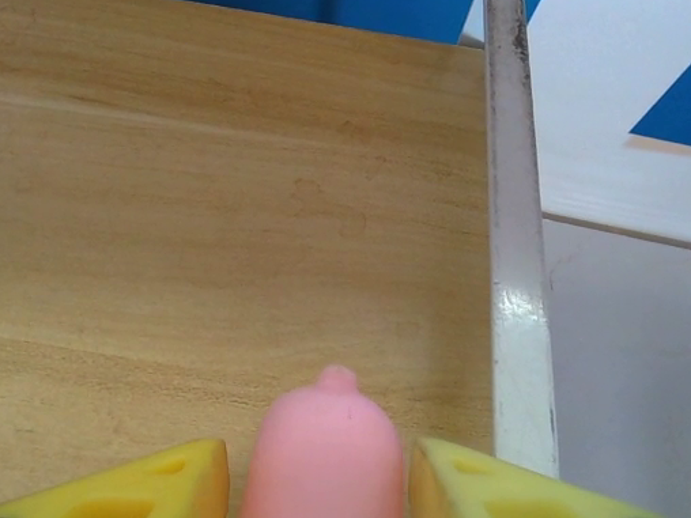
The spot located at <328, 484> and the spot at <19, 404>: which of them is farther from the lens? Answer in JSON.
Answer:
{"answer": "spot at <19, 404>"}
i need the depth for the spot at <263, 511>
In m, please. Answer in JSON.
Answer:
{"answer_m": 0.09}
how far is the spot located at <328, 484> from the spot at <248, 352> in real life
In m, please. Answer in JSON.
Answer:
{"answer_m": 0.04}
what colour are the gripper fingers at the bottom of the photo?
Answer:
the gripper fingers are yellow.
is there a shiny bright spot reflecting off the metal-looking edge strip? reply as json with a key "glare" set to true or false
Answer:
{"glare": true}
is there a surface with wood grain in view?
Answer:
yes, there is
